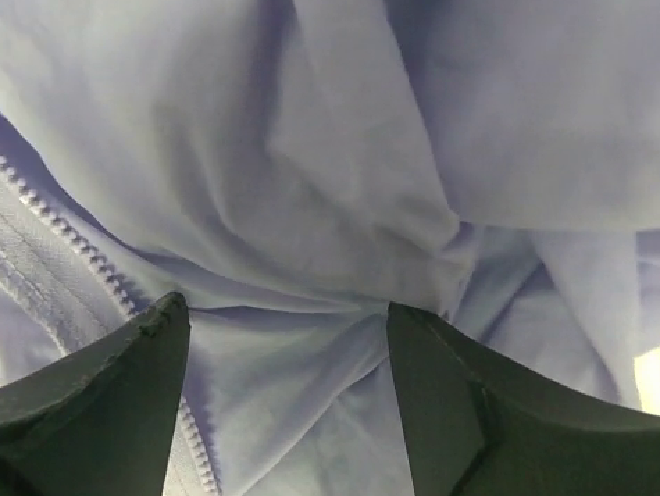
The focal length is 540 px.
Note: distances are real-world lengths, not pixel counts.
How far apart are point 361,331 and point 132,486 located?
0.07 m

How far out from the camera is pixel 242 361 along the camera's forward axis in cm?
15.8

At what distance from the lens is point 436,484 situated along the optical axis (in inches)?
4.07

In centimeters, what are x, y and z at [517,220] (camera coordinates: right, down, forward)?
(4.3, -0.6, 12.6)

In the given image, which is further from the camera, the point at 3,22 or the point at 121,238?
the point at 121,238

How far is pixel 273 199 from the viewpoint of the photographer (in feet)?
0.42

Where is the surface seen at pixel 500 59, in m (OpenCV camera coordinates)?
(0.035, -0.039, 0.113)

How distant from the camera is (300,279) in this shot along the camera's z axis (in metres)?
0.14

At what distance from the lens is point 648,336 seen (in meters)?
0.14

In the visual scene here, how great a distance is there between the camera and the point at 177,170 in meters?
0.12

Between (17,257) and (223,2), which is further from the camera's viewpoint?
(17,257)

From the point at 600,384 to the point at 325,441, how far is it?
0.275 feet

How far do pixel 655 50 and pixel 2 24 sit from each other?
14.1 centimetres

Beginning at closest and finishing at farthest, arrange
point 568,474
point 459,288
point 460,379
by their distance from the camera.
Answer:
point 568,474 → point 460,379 → point 459,288

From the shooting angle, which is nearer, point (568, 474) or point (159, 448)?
point (568, 474)

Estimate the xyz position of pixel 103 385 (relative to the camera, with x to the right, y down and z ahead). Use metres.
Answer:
(-0.035, 0.022, 0.082)

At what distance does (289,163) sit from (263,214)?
0.048ft

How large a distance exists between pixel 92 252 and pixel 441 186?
3.62 inches

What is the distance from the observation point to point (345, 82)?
110 mm

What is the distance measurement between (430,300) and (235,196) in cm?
5.3

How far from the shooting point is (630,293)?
13.2 cm

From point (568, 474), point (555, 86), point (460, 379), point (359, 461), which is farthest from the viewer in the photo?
point (359, 461)

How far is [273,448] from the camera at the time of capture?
0.17m
